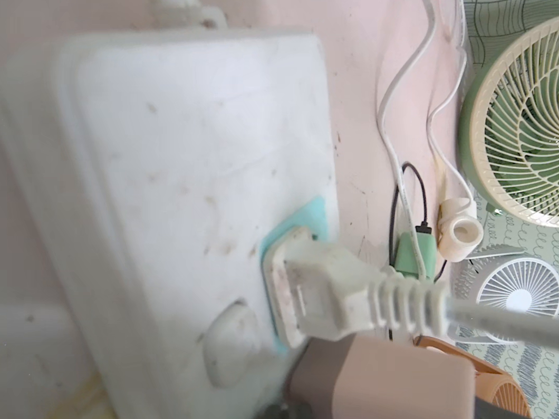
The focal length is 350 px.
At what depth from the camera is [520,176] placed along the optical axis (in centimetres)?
44.4

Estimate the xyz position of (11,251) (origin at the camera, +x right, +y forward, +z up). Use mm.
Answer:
(-52, 70, -8)

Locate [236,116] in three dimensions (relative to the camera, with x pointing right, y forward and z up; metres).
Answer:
(-0.009, 0.073, 0.018)

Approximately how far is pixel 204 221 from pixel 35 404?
2.12 inches

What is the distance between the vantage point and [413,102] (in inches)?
11.48

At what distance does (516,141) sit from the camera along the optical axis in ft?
1.440

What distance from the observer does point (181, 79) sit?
62 millimetres

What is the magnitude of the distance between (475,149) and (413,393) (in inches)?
16.95

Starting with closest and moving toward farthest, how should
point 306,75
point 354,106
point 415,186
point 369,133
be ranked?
point 306,75 < point 354,106 < point 369,133 < point 415,186

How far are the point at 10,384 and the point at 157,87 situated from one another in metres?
0.064

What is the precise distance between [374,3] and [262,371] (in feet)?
0.668

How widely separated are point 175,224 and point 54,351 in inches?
1.72

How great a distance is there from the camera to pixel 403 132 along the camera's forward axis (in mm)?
277

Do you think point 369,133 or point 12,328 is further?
point 369,133

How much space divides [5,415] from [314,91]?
97 millimetres

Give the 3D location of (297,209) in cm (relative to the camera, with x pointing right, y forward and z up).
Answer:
(0.5, 9.4, 0.0)

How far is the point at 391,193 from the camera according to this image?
0.266 metres

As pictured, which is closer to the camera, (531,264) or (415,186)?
(415,186)

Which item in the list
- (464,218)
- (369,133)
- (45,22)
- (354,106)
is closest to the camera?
(45,22)

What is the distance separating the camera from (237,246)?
77 millimetres

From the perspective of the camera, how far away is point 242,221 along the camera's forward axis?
77 mm

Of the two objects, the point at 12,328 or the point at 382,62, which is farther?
the point at 382,62

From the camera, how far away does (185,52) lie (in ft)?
0.205
